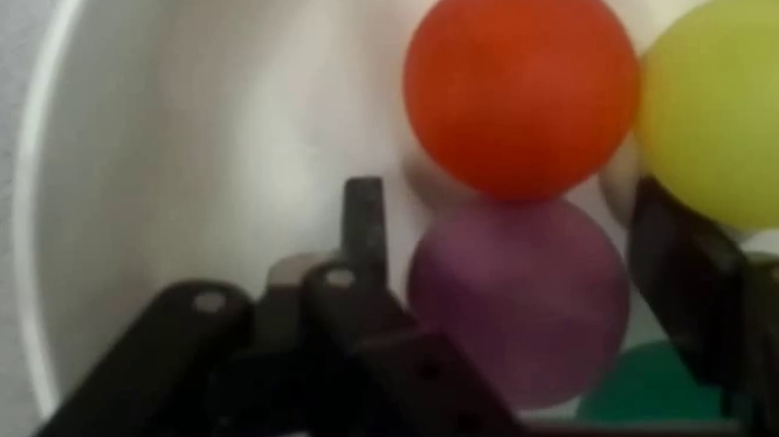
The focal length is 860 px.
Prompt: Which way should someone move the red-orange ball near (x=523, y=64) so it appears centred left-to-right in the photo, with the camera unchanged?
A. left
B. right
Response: A

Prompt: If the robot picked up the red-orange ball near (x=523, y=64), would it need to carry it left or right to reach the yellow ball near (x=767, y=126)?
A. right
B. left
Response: A

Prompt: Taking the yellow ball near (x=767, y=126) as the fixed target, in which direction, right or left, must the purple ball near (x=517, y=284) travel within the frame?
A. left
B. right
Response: B

